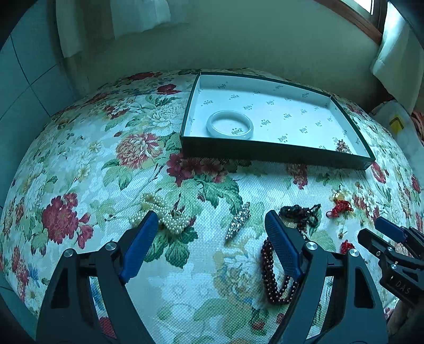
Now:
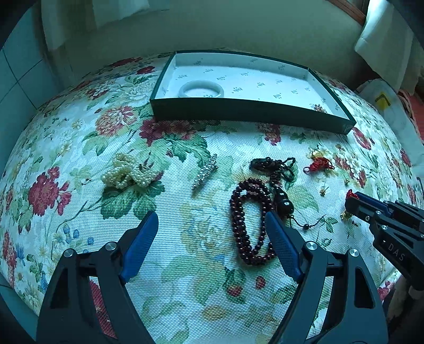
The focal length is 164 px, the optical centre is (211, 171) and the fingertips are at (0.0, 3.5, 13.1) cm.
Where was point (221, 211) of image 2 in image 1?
[251, 259]
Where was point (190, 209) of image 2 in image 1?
[223, 257]
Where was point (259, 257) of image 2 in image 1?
[283, 300]
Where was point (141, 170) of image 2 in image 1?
[174, 217]
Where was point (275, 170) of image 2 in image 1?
[302, 218]
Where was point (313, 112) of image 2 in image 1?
[338, 153]
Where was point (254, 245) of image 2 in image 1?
[279, 288]
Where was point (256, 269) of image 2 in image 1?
[279, 308]
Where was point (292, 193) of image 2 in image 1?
[315, 238]
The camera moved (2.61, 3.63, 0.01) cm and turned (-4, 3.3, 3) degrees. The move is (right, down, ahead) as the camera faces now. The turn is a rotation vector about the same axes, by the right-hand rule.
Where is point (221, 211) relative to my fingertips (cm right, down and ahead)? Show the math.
Match in image 1: (251, 259)
Lens distortion: too large to triangulate
Depth ≈ 14.6 cm
Right of the camera = (x - centre x) * depth / focal length = (221 - 211) * 14.6 / 164 = 0.9 cm
Down from the camera = (y - centre y) * depth / focal length = (211 - 171) * 14.6 / 164 = 3.6 cm
Offset = (right, down, depth) - fingertips = (0.9, 3.6, 14.6) - (0.0, 3.5, 13.1) = (0.9, 0.1, 1.5) cm
Between the fingers? maybe
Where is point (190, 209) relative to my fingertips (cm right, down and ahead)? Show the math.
Match in image 1: (223, 257)
Lens distortion: too large to triangulate
Depth ≈ 14.5 cm
Right of the camera ≈ -2.0 cm
Down from the camera ≈ 3.5 cm
Offset = (right, down, depth) - fingertips = (-2.0, 3.5, 14.5) - (0.0, 3.5, 13.1) = (-2.0, 0.0, 1.4) cm
Between the fingers? maybe
